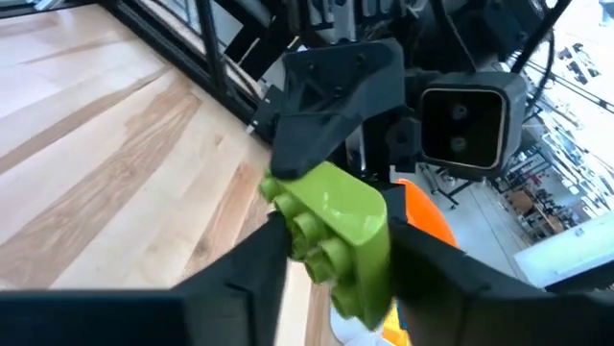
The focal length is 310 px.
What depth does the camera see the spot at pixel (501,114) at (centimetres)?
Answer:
16.2
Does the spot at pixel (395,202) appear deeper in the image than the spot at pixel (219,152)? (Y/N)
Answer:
N
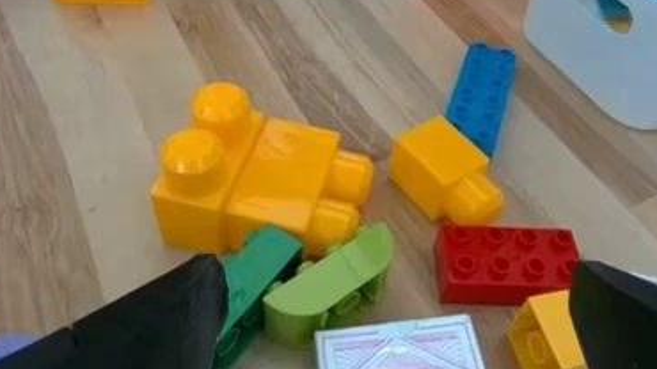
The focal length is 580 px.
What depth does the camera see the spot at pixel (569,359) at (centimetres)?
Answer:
21.8
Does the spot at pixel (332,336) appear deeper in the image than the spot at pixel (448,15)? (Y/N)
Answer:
N
